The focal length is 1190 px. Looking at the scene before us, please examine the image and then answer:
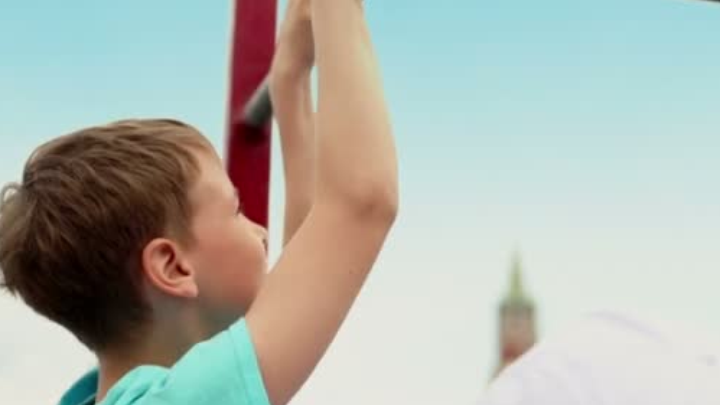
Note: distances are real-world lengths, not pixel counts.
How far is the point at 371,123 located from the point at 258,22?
35cm

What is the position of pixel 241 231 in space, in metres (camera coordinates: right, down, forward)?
(-0.08, 0.02, 0.78)

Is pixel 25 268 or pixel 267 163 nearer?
pixel 25 268

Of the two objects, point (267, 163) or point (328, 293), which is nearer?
point (328, 293)

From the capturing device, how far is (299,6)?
940mm

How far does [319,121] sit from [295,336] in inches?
5.4

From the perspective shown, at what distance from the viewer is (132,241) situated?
0.75 meters

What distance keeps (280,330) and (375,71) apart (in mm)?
181

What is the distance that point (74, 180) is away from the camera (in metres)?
0.77

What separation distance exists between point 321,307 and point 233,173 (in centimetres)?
36

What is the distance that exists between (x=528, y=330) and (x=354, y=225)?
5.2 inches

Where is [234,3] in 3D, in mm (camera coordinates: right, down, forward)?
(-108, -172, 1024)

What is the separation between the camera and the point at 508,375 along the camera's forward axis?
0.42 meters

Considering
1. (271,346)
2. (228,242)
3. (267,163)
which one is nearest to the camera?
(271,346)

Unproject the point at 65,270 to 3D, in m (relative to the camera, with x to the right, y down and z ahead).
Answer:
(-0.19, 0.04, 0.76)

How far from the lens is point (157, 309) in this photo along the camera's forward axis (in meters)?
0.75

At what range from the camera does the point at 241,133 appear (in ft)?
3.32

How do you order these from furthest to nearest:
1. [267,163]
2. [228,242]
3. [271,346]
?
[267,163] → [228,242] → [271,346]

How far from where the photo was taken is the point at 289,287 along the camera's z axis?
66 cm

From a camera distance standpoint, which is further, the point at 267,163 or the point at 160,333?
the point at 267,163

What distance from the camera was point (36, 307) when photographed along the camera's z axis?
2.61ft

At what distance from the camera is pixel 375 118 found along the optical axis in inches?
27.8

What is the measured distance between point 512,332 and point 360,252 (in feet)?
0.36
